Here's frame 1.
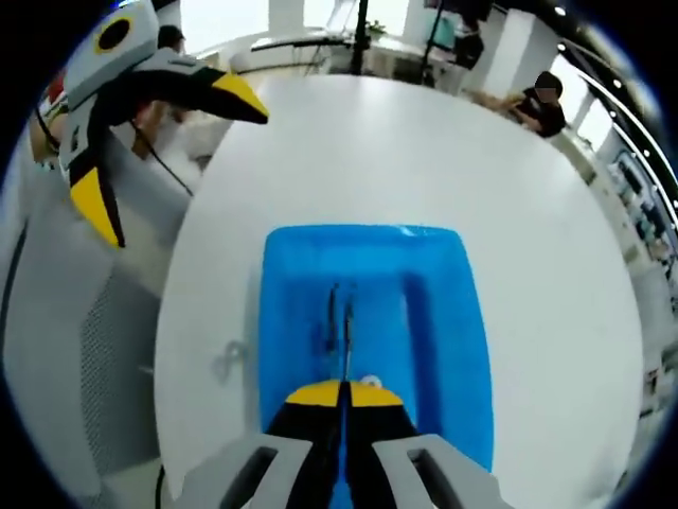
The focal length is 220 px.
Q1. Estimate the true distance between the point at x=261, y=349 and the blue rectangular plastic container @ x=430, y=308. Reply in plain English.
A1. The distance of the point at x=261, y=349 from the blue rectangular plastic container @ x=430, y=308 is about 0.123 m.

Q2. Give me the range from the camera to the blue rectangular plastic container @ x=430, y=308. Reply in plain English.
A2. The camera is separated from the blue rectangular plastic container @ x=430, y=308 by 0.160 m.

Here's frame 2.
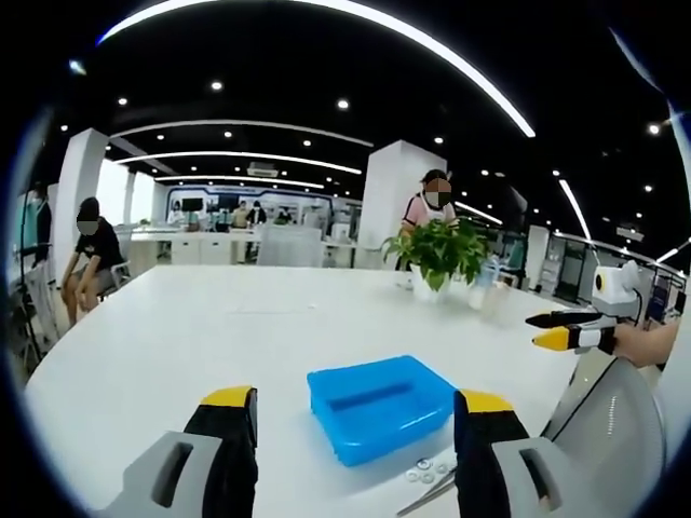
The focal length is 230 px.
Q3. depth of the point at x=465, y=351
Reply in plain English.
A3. The camera sees the point at x=465, y=351 at a depth of 0.472 m.

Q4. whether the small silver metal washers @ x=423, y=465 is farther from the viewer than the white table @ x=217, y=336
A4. No.

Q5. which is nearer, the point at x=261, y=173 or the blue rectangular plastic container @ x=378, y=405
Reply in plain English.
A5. Of the point at x=261, y=173 and the blue rectangular plastic container @ x=378, y=405, the one in front from the camera's view is the blue rectangular plastic container @ x=378, y=405.

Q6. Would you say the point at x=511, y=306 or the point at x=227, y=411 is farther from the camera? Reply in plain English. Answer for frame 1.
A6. Out of the point at x=511, y=306 and the point at x=227, y=411, the one further from the camera is the point at x=511, y=306.

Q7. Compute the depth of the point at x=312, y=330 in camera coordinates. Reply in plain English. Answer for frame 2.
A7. The point at x=312, y=330 has a depth from the camera of 0.496 m.

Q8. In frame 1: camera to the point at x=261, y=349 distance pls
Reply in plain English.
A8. Looking through the camera, the point at x=261, y=349 is about 0.099 m away.

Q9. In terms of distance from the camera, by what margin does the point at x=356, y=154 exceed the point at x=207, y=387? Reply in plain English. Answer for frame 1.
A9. How much farther the point at x=356, y=154 is than the point at x=207, y=387 from the camera: 0.120 m.

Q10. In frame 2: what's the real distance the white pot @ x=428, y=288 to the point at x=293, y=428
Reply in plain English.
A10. The distance from the white pot @ x=428, y=288 to the point at x=293, y=428 is 0.697 m.

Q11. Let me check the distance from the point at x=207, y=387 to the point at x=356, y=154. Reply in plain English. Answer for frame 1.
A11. The point at x=207, y=387 and the point at x=356, y=154 sit about 0.285 m from each other.

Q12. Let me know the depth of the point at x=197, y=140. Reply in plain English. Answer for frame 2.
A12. The z-distance from the camera to the point at x=197, y=140 is 2.928 m.

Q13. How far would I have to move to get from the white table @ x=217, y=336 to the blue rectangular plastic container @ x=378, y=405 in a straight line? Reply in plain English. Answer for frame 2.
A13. The actual distance between the white table @ x=217, y=336 and the blue rectangular plastic container @ x=378, y=405 is close to 0.333 m.

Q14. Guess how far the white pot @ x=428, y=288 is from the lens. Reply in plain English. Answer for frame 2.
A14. The white pot @ x=428, y=288 lies at roughly 0.815 m from the camera.

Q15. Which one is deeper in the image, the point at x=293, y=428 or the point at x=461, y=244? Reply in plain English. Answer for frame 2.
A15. Of the two, the point at x=461, y=244 and the point at x=293, y=428, the farther is the point at x=461, y=244.

